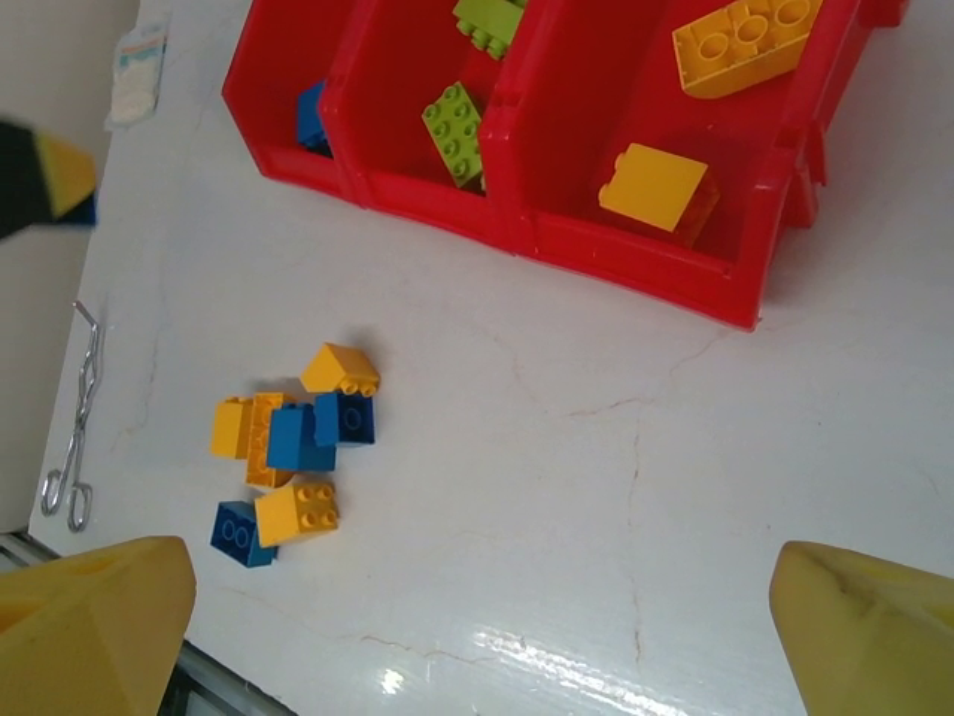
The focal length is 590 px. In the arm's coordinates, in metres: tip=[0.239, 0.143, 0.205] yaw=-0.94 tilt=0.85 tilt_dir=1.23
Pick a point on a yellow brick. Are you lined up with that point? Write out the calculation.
Yellow brick: at (295, 510)
Spot straight below the gripper: (726, 512)
Offset right in the picture ≈ -0.242 m
Offset up in the picture ≈ -0.005 m
Picture right, in the arm's axes = (cos(yaw), sin(yaw)) = (cos(-0.94), sin(-0.94)) = (0.590, -0.808)
Picture up, in the arm's axes = (-sin(yaw), cos(yaw)) = (0.808, 0.590)
Move = offset right * picture right + offset up * picture up = -0.242 * (0.590, -0.808) + (-0.005) * (0.808, 0.590) = (-0.147, 0.193) m
Goal = tip + move = (0.239, 0.143) + (-0.147, 0.193) = (0.092, 0.336) m
Length of the move = sqrt((-0.147)^2 + 0.193^2) = 0.243 m
Lined up (within 0.02 m)? 0.243 >= 0.02, so no
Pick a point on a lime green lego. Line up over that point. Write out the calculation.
Lime green lego: at (452, 120)
Spot straight below the gripper: (726, 512)
Offset right in the picture ≈ -0.129 m
Offset up in the picture ≈ 0.222 m
Picture right, in the arm's axes = (cos(yaw), sin(yaw)) = (cos(-0.94), sin(-0.94)) = (0.590, -0.808)
Picture up, in the arm's axes = (-sin(yaw), cos(yaw)) = (0.808, 0.590)
Move = offset right * picture right + offset up * picture up = -0.129 * (0.590, -0.808) + 0.222 * (0.808, 0.590) = (0.103, 0.235) m
Goal = tip + move = (0.239, 0.143) + (0.103, 0.235) = (0.342, 0.378) m
Length of the move = sqrt(0.103^2 + 0.235^2) = 0.257 m
Lined up already (within 0.02 m)? 0.257 >= 0.02, so no
